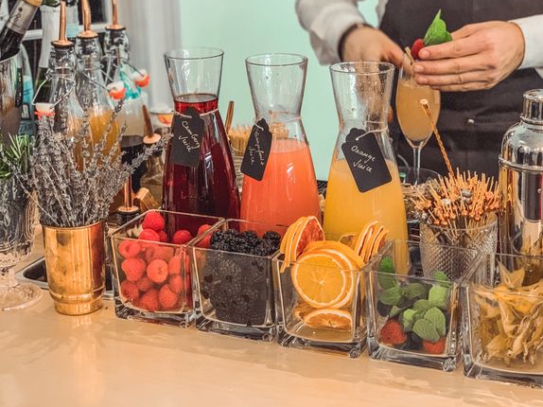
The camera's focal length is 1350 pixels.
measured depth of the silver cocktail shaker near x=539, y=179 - 1.48m
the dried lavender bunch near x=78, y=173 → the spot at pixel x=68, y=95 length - 0.21m
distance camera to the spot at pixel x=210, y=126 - 1.65m
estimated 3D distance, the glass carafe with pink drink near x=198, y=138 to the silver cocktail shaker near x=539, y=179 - 0.42m
